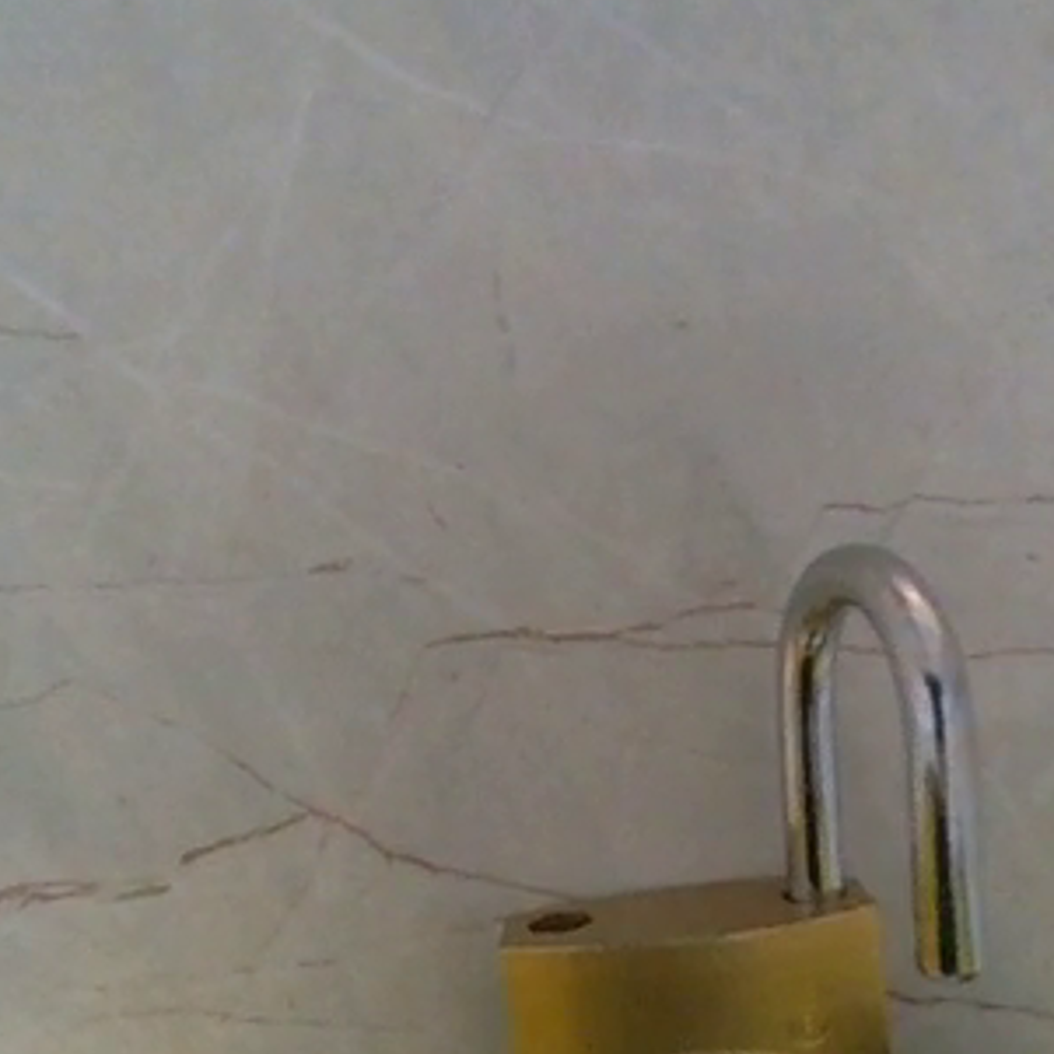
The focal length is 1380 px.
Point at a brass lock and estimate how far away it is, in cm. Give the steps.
Position in the image: (698, 1031)
Endpoints: (504, 930), (970, 913)
Size in the image = √((970 − 504)² + (930 − 913)²) = 466 px
Physical size ≈ 3.1 cm
Depth = focal length × physical size ÷ size in the image = 1380 × 3.1 ÷ 466 = 9.2 cm
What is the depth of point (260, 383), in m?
0.093
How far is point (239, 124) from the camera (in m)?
0.091
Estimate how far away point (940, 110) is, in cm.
9.0
